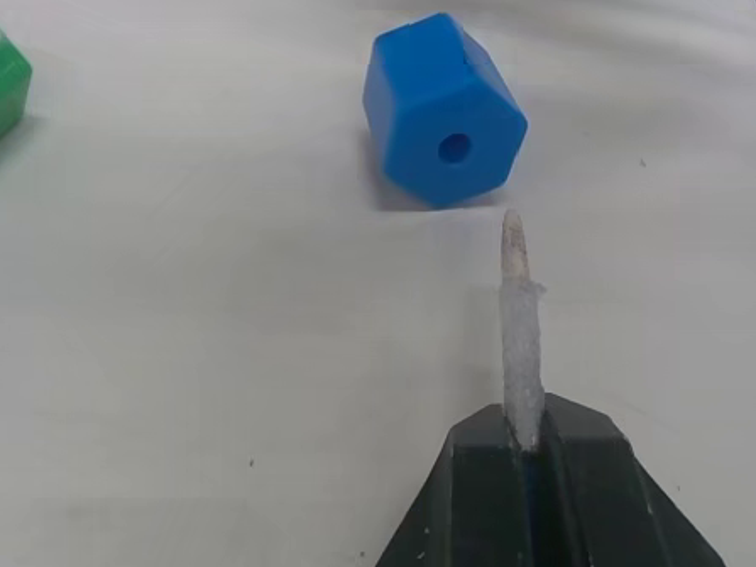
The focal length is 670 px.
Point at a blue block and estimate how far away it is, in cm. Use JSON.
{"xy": [445, 107], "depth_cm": 13.2}
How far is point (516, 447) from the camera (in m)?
0.08
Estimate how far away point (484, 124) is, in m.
0.14
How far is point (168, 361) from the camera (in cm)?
11.7
